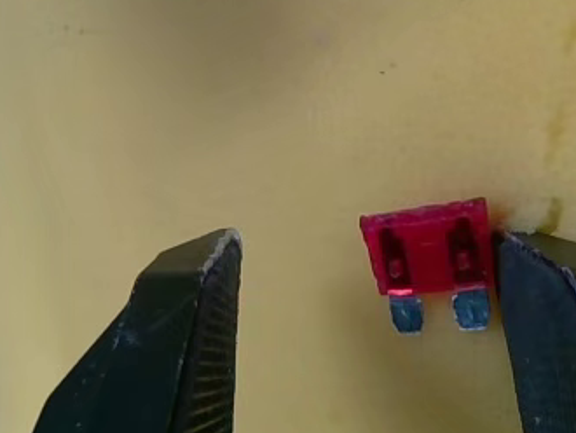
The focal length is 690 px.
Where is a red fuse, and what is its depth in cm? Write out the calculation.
Location: (432, 248)
Edges: (376, 278), (490, 262)
Size in the image = √((490 − 376)² + (278 − 262)²) = 115 px
Physical size ≈ 1.7 cm
Distance = focal length × physical size / size in the image = 690 × 1.7 / 115 = 10.2 cm
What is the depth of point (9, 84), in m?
0.182
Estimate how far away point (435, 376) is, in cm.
10.0
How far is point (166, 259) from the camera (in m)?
0.087
